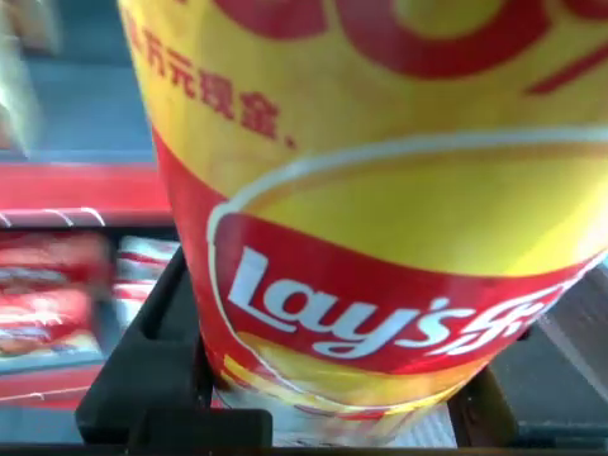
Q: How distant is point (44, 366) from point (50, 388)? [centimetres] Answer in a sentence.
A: The real-world distance between point (50, 388) and point (44, 366) is approximately 3.3 centimeters.
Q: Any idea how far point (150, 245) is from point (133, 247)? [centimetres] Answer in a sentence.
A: Between point (150, 245) and point (133, 247), the distance is 2.3 centimeters.
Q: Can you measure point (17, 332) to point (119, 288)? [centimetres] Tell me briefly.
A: Straight-line distance, point (17, 332) to point (119, 288): 13.5 centimeters.
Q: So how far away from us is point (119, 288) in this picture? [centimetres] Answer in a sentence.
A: The camera is separated from point (119, 288) by 54.1 centimeters.
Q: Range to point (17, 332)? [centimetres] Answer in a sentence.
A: Point (17, 332) has a depth from the camera of 51.4 centimeters.
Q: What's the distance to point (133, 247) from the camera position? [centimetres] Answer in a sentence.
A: The z-distance from the camera to point (133, 247) is 57.9 centimeters.
